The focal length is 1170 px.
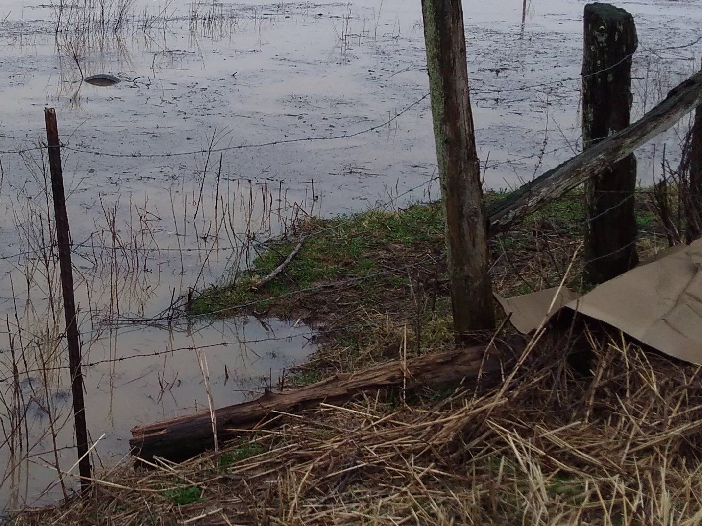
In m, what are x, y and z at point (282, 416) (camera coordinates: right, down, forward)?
(-0.28, 0.60, 4.70)

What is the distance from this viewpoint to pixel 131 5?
1916cm

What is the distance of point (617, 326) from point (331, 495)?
1299 millimetres

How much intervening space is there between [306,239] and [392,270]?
0.90 metres

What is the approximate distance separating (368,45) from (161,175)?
25.7ft

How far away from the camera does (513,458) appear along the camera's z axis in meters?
4.31

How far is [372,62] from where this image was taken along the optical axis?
50.6ft

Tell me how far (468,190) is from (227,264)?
3183 millimetres

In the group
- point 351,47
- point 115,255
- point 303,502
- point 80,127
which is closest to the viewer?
point 303,502

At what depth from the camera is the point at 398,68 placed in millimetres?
15086

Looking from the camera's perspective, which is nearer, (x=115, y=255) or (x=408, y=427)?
(x=408, y=427)

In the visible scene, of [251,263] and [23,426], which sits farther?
[251,263]

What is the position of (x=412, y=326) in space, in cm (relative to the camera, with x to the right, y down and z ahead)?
(30, 32, 619)

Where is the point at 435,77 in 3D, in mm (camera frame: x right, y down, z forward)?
(333, -743, 4706)

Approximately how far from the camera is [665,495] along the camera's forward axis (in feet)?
13.0

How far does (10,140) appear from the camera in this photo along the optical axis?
33.6 feet

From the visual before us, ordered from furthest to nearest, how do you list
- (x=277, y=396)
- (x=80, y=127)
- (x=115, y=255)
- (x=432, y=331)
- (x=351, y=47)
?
1. (x=351, y=47)
2. (x=80, y=127)
3. (x=115, y=255)
4. (x=432, y=331)
5. (x=277, y=396)

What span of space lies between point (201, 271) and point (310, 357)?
1468mm

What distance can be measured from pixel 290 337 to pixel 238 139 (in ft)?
15.1

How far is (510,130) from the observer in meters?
11.6

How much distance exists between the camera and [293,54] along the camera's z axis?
51.6ft

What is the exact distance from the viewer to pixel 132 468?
181 inches

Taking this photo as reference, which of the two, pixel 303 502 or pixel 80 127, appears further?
pixel 80 127
